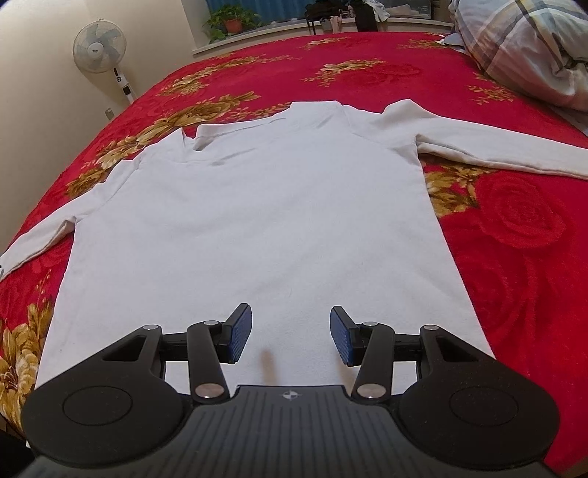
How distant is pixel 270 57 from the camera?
0.912 metres

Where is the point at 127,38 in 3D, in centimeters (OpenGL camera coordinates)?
(-124.6, 158.9, -136.2)

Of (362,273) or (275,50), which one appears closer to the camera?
(362,273)

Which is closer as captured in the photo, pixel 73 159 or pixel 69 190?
pixel 69 190

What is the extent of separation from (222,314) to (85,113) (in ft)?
7.159

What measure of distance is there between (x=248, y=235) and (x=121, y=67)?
90.24 inches

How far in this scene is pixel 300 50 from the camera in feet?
3.049

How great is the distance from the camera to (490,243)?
8.51 inches

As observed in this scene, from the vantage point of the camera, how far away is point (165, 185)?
35.4 centimetres

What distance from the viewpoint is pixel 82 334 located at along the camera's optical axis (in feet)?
0.730

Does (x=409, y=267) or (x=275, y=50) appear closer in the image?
(x=409, y=267)

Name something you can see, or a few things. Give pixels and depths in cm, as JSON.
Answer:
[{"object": "potted plant", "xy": [231, 20], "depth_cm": 166.4}, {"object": "red flowered blanket", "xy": [515, 239], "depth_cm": 21.1}, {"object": "white long-sleeved shirt", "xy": [257, 220], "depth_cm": 28.0}, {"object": "white standing fan", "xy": [100, 48], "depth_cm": 117.9}]

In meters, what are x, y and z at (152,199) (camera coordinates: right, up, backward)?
(-0.189, 0.064, -0.340)

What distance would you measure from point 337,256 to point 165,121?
2.068 feet

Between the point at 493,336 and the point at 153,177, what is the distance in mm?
464

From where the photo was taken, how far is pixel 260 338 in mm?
201

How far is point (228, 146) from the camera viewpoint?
0.394 m

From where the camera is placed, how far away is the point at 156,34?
1.427 meters
